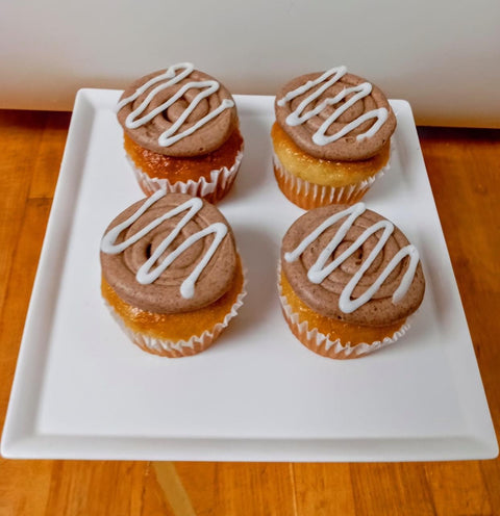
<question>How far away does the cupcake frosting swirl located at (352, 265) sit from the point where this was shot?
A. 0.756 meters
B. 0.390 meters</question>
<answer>B.</answer>
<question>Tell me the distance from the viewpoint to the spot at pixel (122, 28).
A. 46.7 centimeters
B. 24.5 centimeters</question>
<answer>A.</answer>
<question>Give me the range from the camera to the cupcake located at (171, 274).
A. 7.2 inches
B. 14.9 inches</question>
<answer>B.</answer>
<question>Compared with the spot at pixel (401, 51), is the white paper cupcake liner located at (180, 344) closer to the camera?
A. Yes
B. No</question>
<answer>A.</answer>
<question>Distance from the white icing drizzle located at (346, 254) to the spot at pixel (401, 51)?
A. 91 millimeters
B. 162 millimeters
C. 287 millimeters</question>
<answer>B.</answer>
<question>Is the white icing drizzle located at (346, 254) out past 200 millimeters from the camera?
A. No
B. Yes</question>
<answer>B.</answer>
